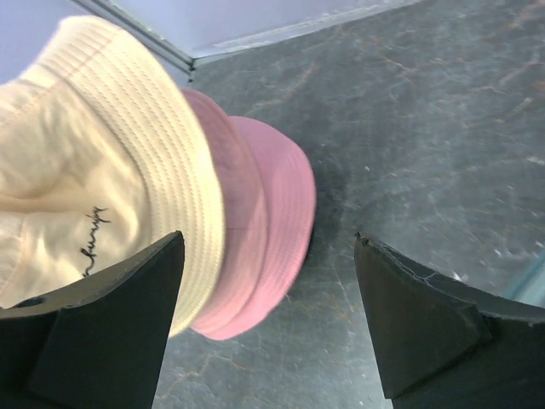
**If the image were flipped left-to-right, on which side of the beige hat at pixel [106, 166] would the pink hat at pixel [247, 219] be, left or right?**
Left

**Someone told to hand over the left one of the pink hat at pixel [247, 219] and the beige hat at pixel [106, 166], as seen in this photo, gives the pink hat at pixel [247, 219]. Was that wrong?**
Yes

